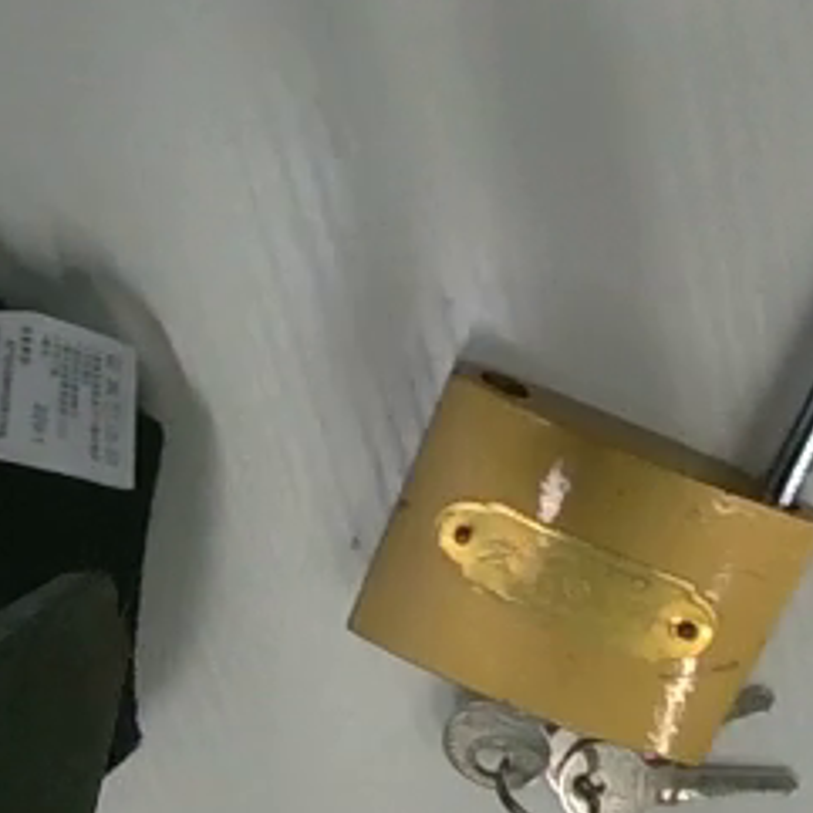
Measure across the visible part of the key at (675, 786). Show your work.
Physical size: about 4.3 cm
Edges: (558, 786), (794, 786)
Apparent size = 794 - 558 = 236 px
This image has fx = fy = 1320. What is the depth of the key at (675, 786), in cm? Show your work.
Distance from the camera = focal length * physical size / apparent size = 1320 * 4.3 / 236 = 24.1 cm
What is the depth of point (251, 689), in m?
0.246
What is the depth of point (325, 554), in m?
0.236
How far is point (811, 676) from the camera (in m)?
0.235
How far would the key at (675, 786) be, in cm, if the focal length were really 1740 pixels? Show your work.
Distance from the camera = focal length * physical size / apparent size = 1740 * 4.3 / 236 = 31.7 cm
